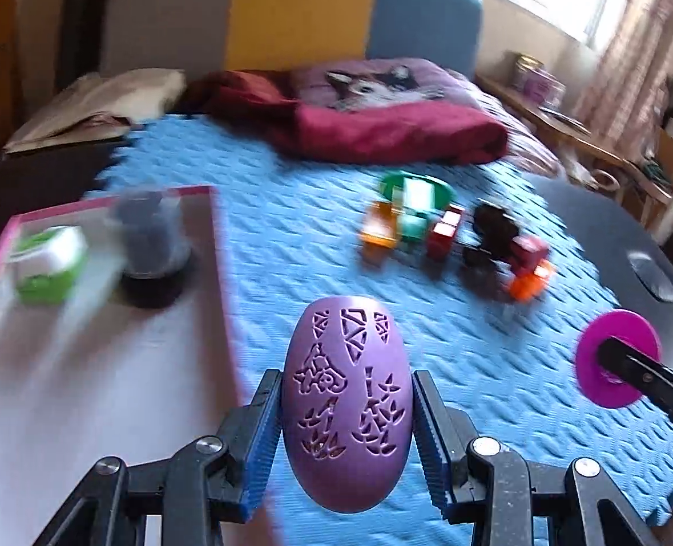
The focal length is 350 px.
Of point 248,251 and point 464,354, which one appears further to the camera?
point 248,251

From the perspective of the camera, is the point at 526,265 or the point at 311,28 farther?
the point at 311,28

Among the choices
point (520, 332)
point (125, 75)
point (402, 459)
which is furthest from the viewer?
point (125, 75)

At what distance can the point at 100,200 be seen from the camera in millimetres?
225

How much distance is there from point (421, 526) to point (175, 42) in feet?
3.41

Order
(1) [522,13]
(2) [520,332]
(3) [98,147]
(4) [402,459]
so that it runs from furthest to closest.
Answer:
1. (1) [522,13]
2. (3) [98,147]
3. (2) [520,332]
4. (4) [402,459]

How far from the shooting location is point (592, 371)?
16.0 cm

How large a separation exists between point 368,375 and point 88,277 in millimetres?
215

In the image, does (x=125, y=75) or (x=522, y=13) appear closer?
(x=125, y=75)

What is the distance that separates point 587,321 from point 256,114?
0.44 meters

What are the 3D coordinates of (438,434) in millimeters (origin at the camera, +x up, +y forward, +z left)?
(-41, 81, -26)

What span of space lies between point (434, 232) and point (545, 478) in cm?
23.1

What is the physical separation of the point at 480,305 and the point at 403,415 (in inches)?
7.41

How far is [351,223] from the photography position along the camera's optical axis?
0.30 m

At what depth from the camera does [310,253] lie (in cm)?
26.5

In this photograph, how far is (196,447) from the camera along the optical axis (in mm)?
73

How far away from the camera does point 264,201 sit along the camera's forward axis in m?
0.30

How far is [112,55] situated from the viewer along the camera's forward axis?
0.67 meters

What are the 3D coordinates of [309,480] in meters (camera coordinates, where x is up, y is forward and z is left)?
(-0.063, 0.092, 0.009)

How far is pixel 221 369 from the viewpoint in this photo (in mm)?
184

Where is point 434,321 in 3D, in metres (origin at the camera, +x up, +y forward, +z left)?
(-0.034, 0.240, -0.069)

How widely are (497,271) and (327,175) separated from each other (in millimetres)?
191

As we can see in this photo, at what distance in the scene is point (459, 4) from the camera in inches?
30.61
